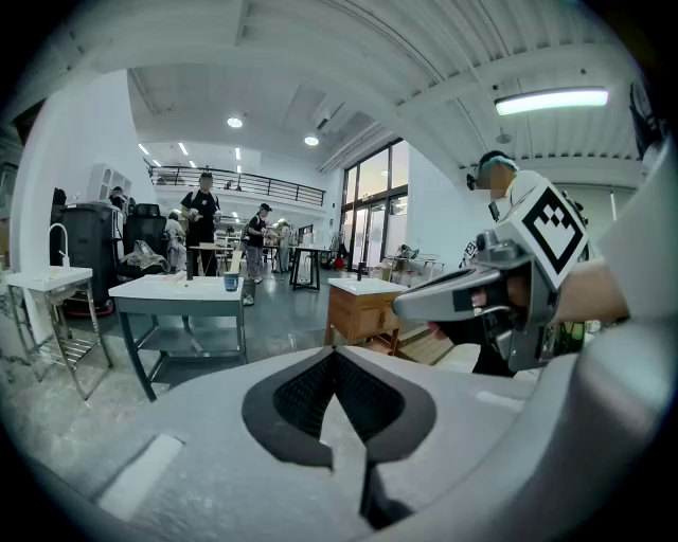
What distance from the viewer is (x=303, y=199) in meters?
6.585

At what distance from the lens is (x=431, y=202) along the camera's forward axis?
307.9 cm

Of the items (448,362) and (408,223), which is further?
(408,223)

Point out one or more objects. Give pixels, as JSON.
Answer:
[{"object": "grey handle", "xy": [521, 337]}]

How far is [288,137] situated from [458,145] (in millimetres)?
6301

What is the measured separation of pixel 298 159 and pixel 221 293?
23.769 feet

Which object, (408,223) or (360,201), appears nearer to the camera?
(408,223)

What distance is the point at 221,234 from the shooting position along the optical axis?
527.7 centimetres

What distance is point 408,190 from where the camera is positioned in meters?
3.542

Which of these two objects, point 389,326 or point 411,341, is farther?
point 411,341

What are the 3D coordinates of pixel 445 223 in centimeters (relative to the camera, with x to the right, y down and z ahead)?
(220.6, -93.6, 286.0)

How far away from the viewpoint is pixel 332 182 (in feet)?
21.785

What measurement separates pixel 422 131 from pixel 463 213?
1772 millimetres

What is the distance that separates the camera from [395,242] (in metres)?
4.322

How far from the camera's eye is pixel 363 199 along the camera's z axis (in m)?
5.291

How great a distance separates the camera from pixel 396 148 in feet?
13.444

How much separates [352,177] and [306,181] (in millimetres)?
2052

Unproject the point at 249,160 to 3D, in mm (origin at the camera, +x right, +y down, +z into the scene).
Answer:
(-3706, -4590, 5452)
